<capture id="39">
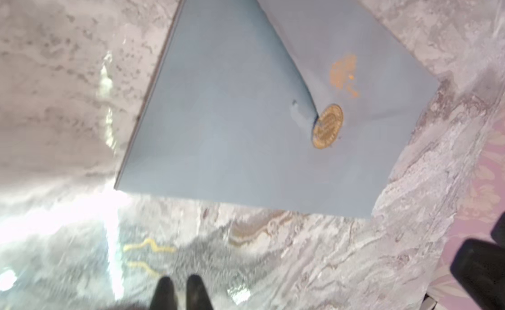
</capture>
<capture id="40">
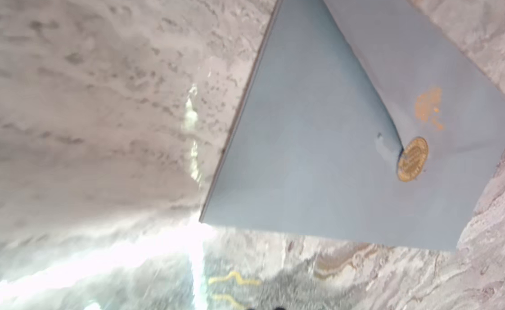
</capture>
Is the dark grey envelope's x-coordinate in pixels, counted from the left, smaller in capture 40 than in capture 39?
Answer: no
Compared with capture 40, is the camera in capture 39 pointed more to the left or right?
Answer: right
